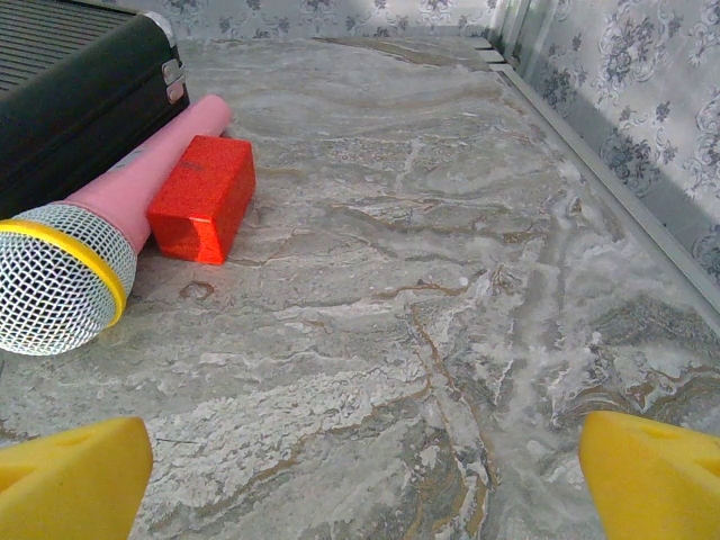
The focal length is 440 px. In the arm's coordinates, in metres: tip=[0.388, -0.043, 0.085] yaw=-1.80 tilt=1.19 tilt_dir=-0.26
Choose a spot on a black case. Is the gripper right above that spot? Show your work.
Black case: at (93, 79)
Spot straight below the gripper: (353, 518)
Offset right in the image ≈ -0.119 m
Offset up in the image ≈ 0.156 m
Image right, in the arm's axes = (cos(yaw), sin(yaw)) = (cos(-1.80), sin(-1.80)) = (-0.227, -0.974)
Image up, in the arm's axes = (-sin(yaw), cos(yaw)) = (0.974, -0.227)
Move = offset right × image right + offset up × image up = -0.119 × (-0.227, -0.974) + 0.156 × (0.974, -0.227) = (0.179, 0.080) m
New position = tip + move = (0.388, -0.043) + (0.179, 0.080) = (0.567, 0.037) m
Length of the move = √(0.179² + 0.080²) = 0.196 m
Lined up (within 0.02 m)? 0.196 ≥ 0.02, so no
